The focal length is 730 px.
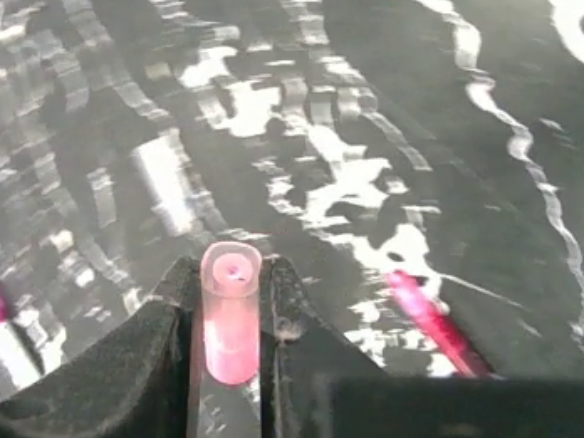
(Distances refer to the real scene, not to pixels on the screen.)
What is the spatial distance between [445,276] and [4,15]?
241 millimetres

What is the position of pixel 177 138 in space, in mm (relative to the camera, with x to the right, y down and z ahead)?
(-51, -36, 322)

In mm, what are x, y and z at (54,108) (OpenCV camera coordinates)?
(-116, -54, 349)

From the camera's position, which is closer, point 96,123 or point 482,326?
point 482,326

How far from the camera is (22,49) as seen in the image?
347 mm

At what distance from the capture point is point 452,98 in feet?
0.862

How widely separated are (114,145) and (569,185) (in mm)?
200

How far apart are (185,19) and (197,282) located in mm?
197

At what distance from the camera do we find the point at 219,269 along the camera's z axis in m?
0.139

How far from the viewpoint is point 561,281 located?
0.266 metres

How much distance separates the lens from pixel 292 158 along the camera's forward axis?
0.300 meters

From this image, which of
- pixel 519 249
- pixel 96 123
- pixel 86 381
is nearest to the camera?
pixel 86 381

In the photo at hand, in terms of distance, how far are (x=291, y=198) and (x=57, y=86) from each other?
5.16 inches

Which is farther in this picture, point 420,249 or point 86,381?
point 420,249

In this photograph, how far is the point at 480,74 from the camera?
25.5 cm

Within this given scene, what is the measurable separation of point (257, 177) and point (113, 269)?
10.3 centimetres

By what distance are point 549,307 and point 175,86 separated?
0.176m

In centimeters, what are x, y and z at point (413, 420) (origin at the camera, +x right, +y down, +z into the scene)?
(0.6, 0.9, 3.4)

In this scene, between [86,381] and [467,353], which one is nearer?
[86,381]

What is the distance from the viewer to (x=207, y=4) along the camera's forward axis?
29.5cm

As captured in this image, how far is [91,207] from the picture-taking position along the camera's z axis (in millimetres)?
359

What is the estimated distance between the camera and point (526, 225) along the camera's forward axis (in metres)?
0.266

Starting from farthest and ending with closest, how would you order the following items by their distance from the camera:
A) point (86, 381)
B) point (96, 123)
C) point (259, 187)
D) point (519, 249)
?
point (96, 123) > point (259, 187) > point (519, 249) > point (86, 381)
